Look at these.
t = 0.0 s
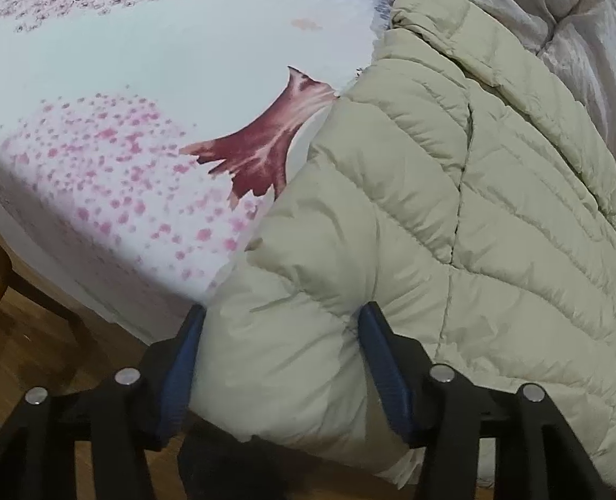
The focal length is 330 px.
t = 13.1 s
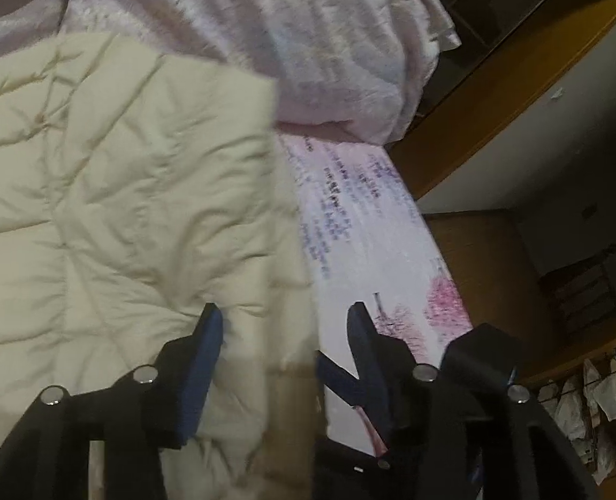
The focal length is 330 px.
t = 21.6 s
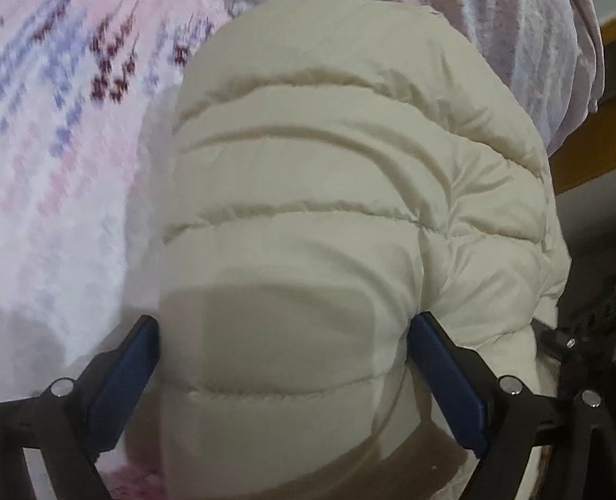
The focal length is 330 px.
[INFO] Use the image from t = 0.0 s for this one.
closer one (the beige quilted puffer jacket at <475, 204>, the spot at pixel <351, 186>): The spot at pixel <351, 186>.
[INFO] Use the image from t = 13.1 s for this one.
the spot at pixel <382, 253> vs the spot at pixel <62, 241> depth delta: 32 cm.
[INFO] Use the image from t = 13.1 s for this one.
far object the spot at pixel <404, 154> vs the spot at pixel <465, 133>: The spot at pixel <404, 154>.
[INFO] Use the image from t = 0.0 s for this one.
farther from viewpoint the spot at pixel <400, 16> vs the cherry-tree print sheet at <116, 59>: The spot at pixel <400, 16>.
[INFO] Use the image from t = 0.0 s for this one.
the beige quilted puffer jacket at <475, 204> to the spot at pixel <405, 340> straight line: 10 cm.
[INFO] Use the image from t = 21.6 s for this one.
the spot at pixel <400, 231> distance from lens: 10 cm.
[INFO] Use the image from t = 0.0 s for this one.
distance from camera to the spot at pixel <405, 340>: 9 cm.
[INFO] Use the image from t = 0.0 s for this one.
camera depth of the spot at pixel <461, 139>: 17 cm.
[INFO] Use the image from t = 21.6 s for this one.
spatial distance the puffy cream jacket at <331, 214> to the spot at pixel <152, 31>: 17 cm.
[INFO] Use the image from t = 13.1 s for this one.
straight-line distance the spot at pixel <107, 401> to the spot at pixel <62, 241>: 13 cm.
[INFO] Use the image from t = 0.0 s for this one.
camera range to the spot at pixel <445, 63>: 21 cm.
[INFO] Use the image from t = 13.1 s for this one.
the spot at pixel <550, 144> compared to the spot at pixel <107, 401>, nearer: The spot at pixel <107, 401>.
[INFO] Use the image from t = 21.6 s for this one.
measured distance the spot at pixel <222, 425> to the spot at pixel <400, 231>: 8 cm.
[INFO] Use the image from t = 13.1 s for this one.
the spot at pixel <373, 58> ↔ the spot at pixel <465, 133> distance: 119 cm.
